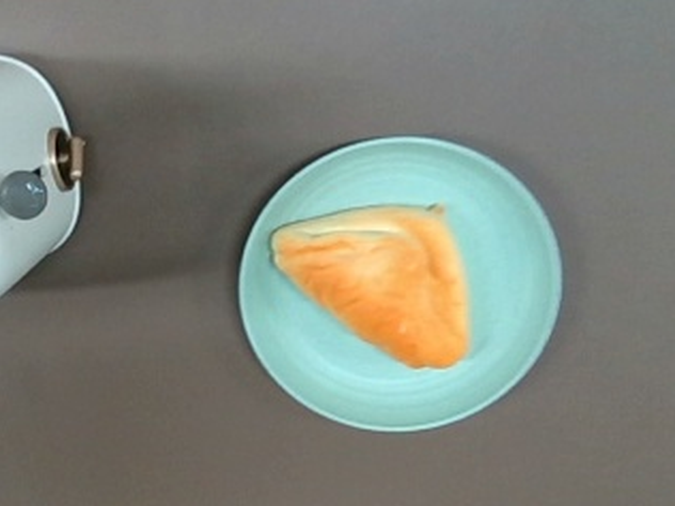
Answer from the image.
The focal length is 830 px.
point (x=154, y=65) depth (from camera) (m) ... 0.514
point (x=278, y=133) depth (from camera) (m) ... 0.528
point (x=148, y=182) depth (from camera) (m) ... 0.536
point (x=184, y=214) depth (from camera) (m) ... 0.543
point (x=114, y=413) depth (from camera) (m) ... 0.587
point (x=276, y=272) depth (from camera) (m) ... 0.547
